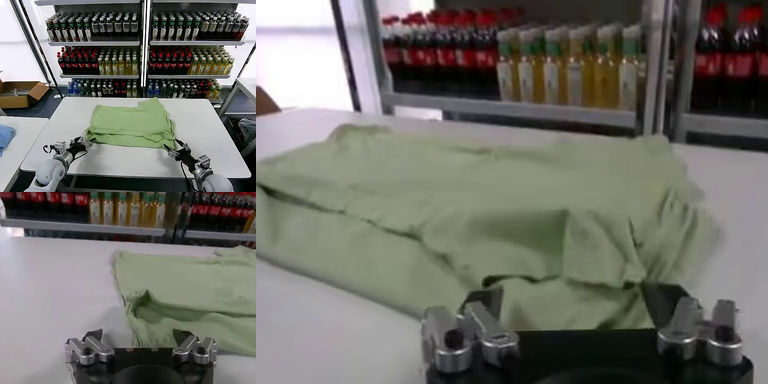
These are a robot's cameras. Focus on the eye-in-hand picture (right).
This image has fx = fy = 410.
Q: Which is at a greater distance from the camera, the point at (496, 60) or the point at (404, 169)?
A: the point at (496, 60)
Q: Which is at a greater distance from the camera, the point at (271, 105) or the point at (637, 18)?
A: the point at (271, 105)
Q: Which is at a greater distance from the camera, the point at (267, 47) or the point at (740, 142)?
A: the point at (267, 47)
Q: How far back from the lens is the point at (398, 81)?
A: 144 cm
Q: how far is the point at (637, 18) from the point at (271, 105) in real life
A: 238 cm
